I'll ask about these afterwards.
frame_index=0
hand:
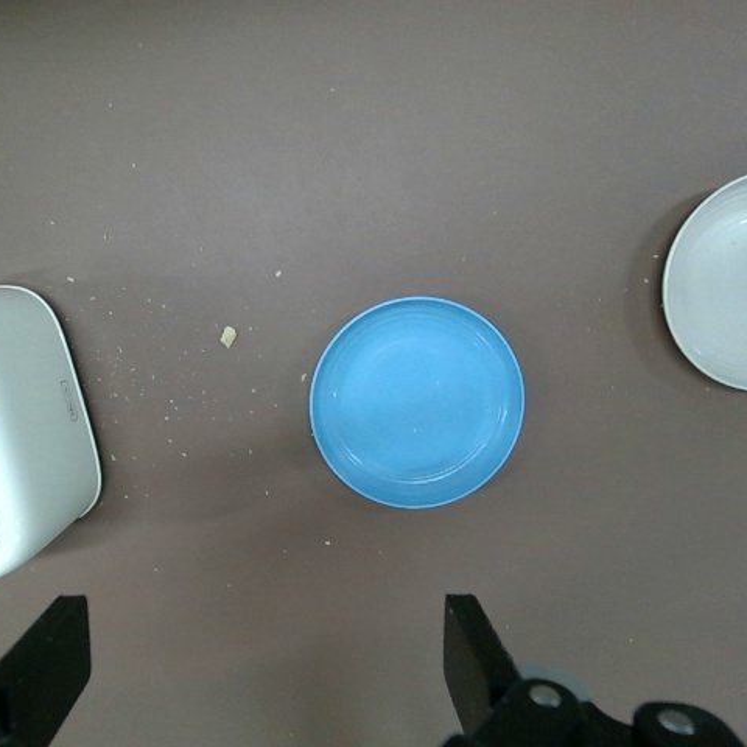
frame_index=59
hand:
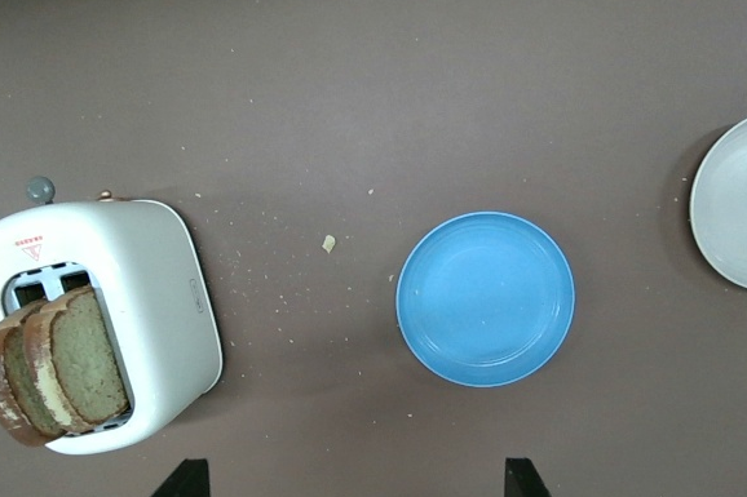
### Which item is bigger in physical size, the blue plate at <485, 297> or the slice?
blue plate

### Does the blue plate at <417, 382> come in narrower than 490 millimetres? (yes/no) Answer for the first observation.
yes

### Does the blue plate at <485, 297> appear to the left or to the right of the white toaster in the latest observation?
right

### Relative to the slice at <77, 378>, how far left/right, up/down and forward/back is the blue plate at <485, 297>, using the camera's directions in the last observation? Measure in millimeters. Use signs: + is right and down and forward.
352, -57, 186

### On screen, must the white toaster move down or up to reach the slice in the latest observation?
down

